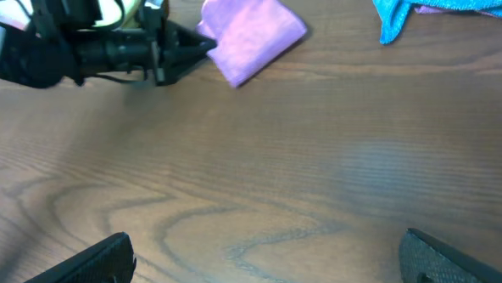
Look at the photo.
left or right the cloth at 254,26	left
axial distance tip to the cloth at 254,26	353 mm
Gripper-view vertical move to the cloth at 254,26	up
